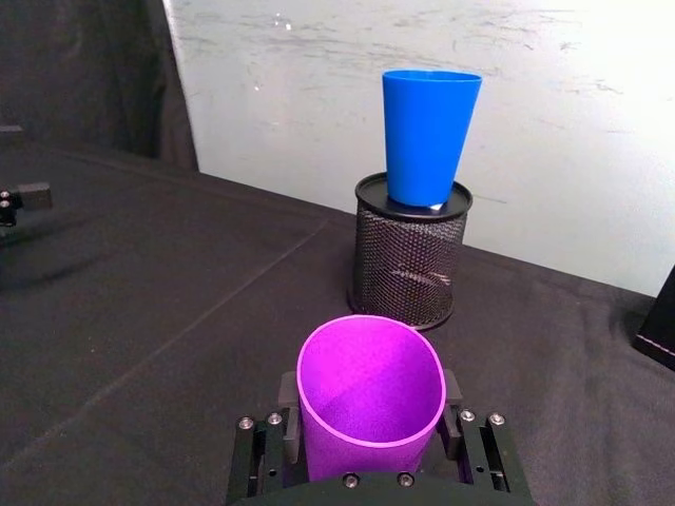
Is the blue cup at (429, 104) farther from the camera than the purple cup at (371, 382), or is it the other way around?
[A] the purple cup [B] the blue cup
[B] the blue cup
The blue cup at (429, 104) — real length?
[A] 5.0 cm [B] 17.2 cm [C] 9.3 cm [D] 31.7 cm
[C] 9.3 cm
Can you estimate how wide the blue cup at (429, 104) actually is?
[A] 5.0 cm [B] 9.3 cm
[A] 5.0 cm
